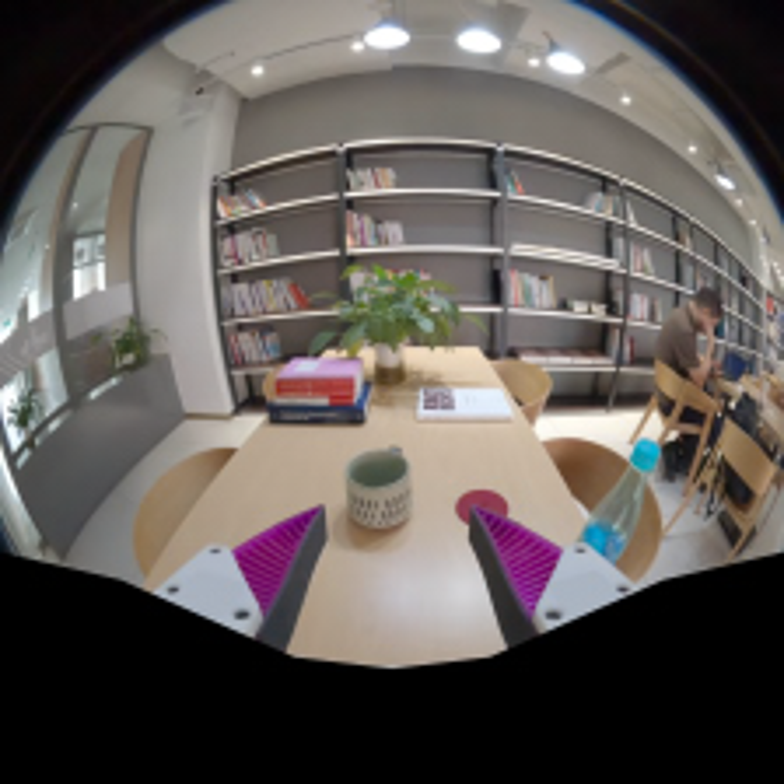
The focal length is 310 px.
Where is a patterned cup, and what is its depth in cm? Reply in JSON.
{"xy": [379, 491], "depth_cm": 38.9}
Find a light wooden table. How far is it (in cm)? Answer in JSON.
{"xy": [393, 526], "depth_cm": 43.1}
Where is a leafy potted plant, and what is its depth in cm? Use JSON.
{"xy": [393, 313], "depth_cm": 77.5}
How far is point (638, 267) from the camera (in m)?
1.744
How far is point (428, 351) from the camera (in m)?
1.296
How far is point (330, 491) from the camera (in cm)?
50.8
